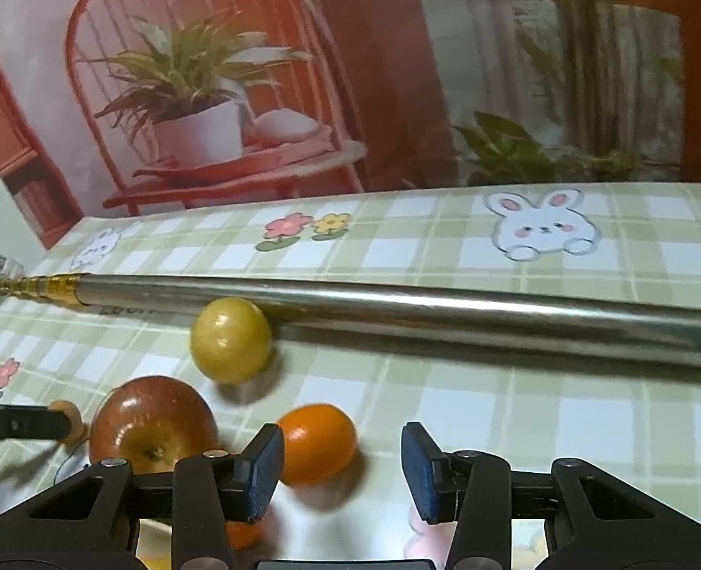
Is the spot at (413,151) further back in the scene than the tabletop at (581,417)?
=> Yes.
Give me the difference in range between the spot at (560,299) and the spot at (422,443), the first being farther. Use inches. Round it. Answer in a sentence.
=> The depth offset of the spot at (560,299) relative to the spot at (422,443) is 4 inches.
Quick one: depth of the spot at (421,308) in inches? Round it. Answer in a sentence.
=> The range from the camera to the spot at (421,308) is 9 inches.
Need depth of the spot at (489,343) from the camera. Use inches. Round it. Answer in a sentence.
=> The estimated depth of the spot at (489,343) from the camera is 9 inches.
